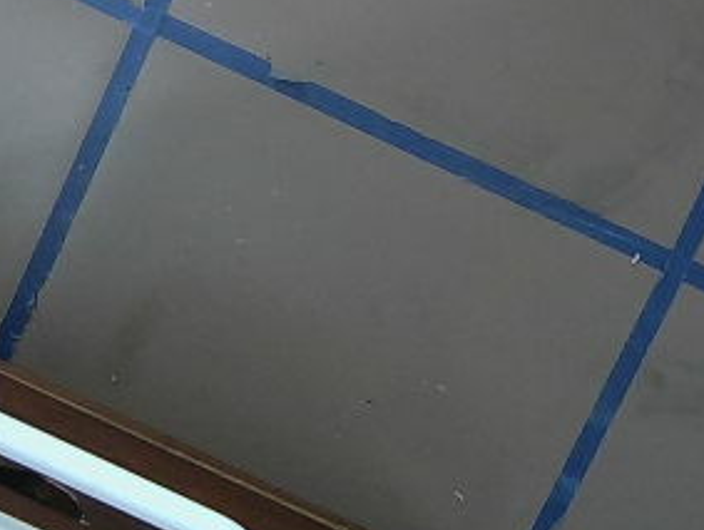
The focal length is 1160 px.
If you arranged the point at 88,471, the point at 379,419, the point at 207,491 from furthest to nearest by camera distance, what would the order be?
the point at 379,419 > the point at 207,491 > the point at 88,471

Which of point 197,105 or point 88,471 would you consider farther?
point 197,105

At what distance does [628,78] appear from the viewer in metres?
0.472

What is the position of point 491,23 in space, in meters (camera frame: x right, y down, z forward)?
(0.057, -0.099, 0.473)

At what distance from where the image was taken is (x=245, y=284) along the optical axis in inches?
19.35

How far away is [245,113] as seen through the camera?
19.04 inches

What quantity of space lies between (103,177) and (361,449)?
0.159 m

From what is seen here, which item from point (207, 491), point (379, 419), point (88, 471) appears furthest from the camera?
point (379, 419)

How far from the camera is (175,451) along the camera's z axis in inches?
19.17

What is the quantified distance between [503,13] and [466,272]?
0.355 feet

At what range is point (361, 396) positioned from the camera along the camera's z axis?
1.619 feet

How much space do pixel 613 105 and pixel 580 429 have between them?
0.449 ft

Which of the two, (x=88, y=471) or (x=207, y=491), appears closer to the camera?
(x=88, y=471)

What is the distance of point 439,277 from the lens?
0.486m

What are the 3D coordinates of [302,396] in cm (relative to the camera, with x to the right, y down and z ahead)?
(-2.1, 5.6, 49.5)

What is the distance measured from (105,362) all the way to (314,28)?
167mm

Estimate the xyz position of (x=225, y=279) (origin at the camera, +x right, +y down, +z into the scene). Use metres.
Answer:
(-0.054, 0.006, 0.492)

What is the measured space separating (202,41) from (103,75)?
4.4 cm

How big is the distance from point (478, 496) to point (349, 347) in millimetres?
85

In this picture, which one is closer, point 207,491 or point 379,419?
point 207,491

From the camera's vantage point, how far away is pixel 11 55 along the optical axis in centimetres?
48.7

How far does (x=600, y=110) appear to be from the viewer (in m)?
0.474

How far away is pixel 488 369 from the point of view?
0.489m
